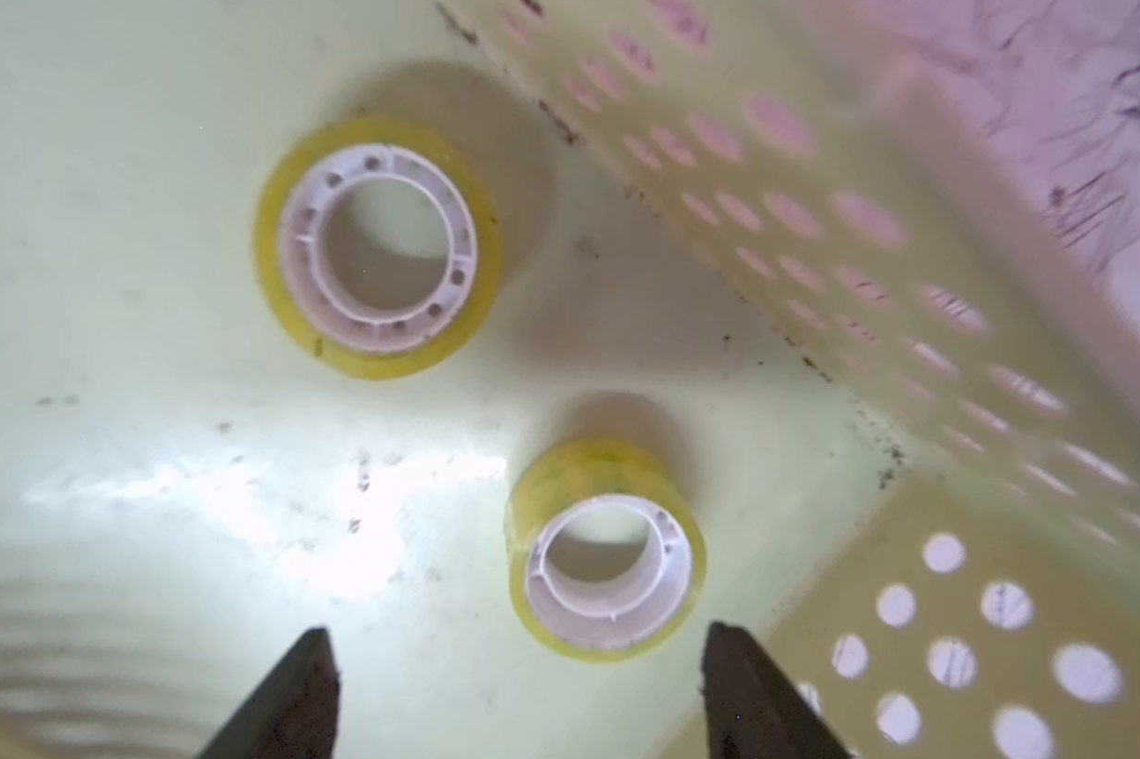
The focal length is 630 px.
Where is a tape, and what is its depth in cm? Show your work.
Pixel: (607, 620)
Edges: (509, 557), (702, 543)
Span in pixels = sqrt((702 - 509)^2 + (557 - 543)^2) = 194 px
Real span: about 4.2 cm
Depth = focal length * real span / span in pixels = 630 * 4.2 / 194 = 13.6 cm
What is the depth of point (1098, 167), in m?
0.146
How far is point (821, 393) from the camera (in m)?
0.150
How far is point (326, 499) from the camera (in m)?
0.144
